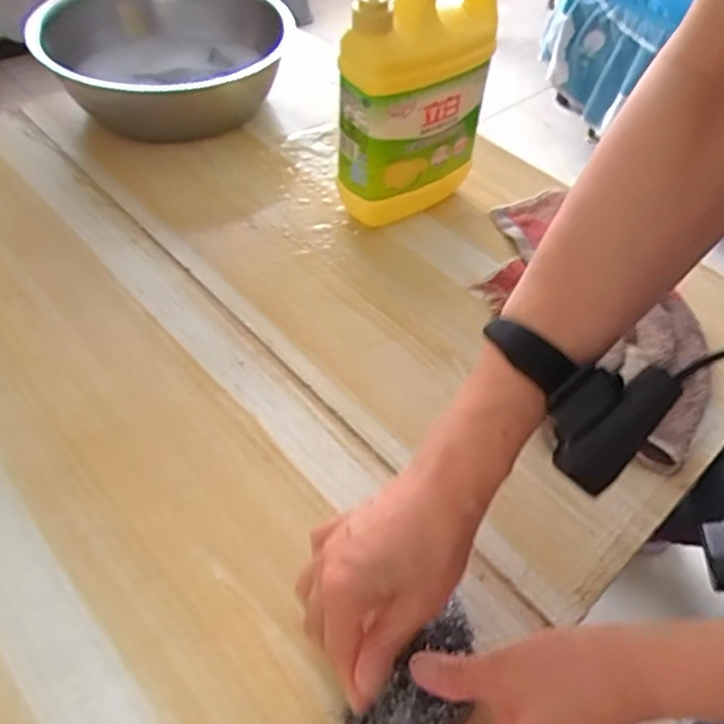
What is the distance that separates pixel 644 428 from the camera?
30.6 cm

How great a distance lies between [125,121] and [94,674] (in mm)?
549

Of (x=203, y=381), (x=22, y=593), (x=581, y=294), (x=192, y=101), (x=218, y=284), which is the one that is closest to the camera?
(x=581, y=294)

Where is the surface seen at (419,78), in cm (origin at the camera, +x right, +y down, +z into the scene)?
(4.7, -23.4, 52.4)

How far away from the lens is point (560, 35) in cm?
145.8

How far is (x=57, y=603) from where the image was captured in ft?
1.336

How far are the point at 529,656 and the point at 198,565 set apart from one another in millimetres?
216

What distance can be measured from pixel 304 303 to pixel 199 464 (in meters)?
0.178

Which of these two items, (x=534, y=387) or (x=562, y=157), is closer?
(x=534, y=387)

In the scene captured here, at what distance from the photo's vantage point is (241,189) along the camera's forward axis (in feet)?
2.242

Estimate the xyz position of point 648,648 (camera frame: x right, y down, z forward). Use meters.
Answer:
(0.135, 0.135, 0.303)

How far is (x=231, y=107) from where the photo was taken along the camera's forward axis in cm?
71.7

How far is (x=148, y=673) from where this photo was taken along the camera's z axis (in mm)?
383

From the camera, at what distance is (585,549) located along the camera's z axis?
0.443 metres

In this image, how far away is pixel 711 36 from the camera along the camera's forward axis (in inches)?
10.20

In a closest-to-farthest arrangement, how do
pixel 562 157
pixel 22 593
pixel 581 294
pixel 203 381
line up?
pixel 581 294
pixel 22 593
pixel 203 381
pixel 562 157

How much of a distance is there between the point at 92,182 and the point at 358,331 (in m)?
0.337

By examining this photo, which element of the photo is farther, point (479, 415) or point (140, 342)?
point (140, 342)

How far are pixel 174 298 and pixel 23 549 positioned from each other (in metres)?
0.240

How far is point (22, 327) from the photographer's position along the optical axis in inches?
21.40

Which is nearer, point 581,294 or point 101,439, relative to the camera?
point 581,294

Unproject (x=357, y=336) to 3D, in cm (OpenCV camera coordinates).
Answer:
(-0.4, -2.3, 55.7)

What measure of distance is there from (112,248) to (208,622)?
0.365 m
